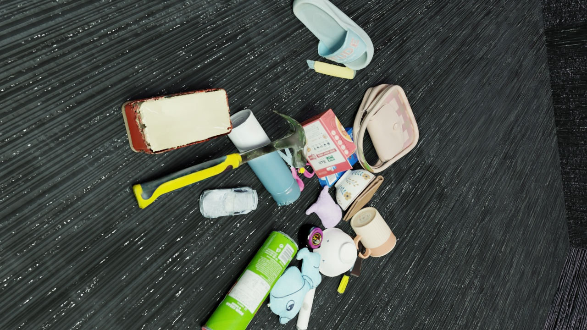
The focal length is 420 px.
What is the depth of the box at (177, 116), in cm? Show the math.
Edges: (125, 129), (229, 114)
Real size across the line of sight ≈ 17.4 cm
Size in pixels = √((229 - 125)² + (129 - 114)²) = 105 px
Distance from the camera = focal length · real size / size in pixels = 420 · 17.4 / 105 = 69.6 cm
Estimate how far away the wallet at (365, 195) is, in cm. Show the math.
Edges: (383, 177), (343, 220)
Real size across the line of sight ≈ 14.9 cm
Size in pixels = √((383 - 343)² + (220 - 177)²) = 59 px
Distance from the camera = focal length · real size / size in pixels = 420 · 14.9 / 59 = 106.1 cm
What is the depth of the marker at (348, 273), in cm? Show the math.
Edges: (361, 260), (337, 290)
Real size across the line of sight ≈ 9.9 cm
Size in pixels = √((361 - 337)² + (290 - 260)²) = 38 px
Distance from the camera = focal length · real size / size in pixels = 420 · 9.9 / 38 = 109.4 cm
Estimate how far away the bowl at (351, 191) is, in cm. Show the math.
Edges: (368, 171), (337, 204)
Real size across the line of sight ≈ 11.0 cm
Size in pixels = √((368 - 337)² + (204 - 171)²) = 45 px
Distance from the camera = focal length · real size / size in pixels = 420 · 11.0 / 45 = 102.7 cm
